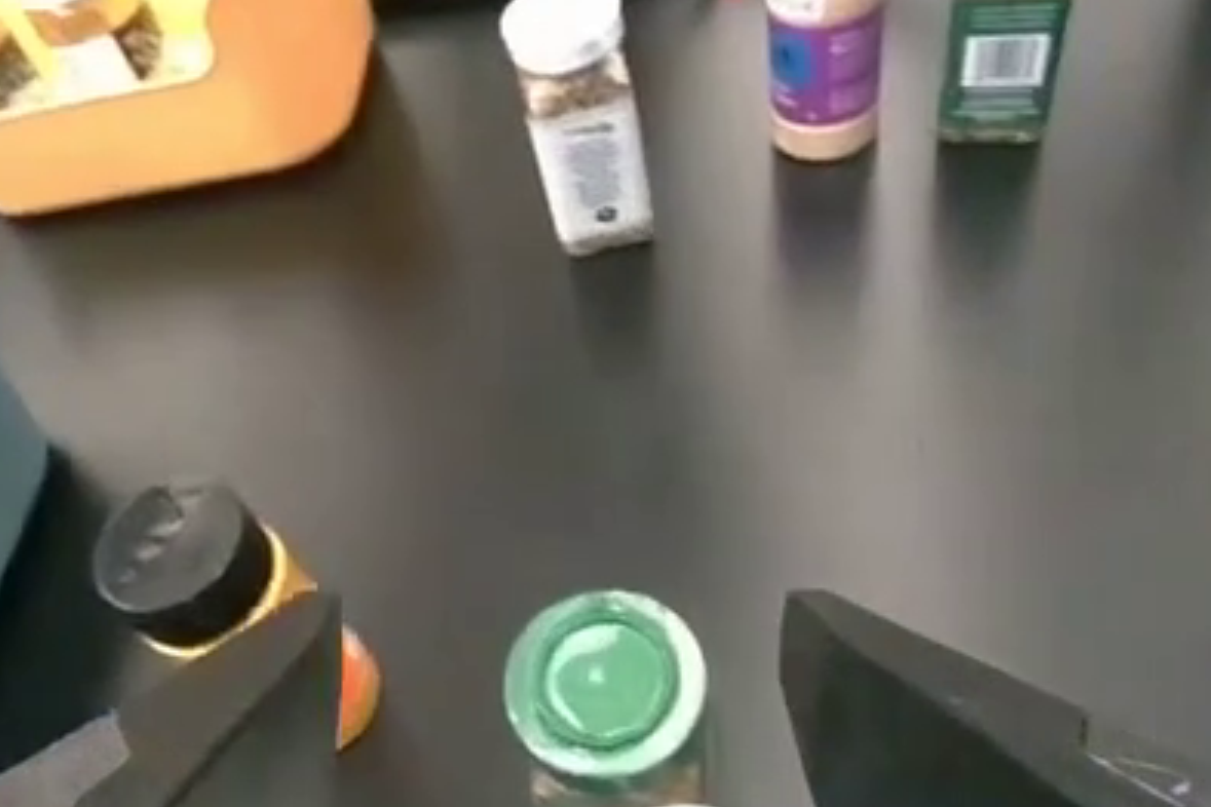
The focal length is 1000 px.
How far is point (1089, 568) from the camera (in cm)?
31.4
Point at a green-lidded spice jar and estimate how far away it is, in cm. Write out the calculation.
Pixel: (605, 660)
Endpoints: (522, 741), (707, 684)
Span in the image = √((707 - 522)² + (741 - 684)²) = 194 px
Physical span ≈ 4.2 cm
Distance = focal length × physical span / span in the image = 1000 × 4.2 / 194 = 21.6 cm
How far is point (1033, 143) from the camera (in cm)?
42.6
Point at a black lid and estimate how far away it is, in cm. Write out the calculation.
Pixel: (180, 549)
Endpoints: (129, 617), (243, 503)
Span in the image = √((243 - 129)² + (617 - 503)²) = 161 px
Physical span ≈ 4.2 cm
Distance = focal length × physical span / span in the image = 1000 × 4.2 / 161 = 26.1 cm
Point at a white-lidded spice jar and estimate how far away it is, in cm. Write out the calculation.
Pixel: (565, 16)
Endpoints: (528, 127), (634, 103)
Span in the image = √((634 - 528)² + (127 - 103)²) = 109 px
Physical span ≈ 4.3 cm
Distance = focal length × physical span / span in the image = 1000 × 4.3 / 109 = 39.4 cm
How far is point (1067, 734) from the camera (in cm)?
7.1
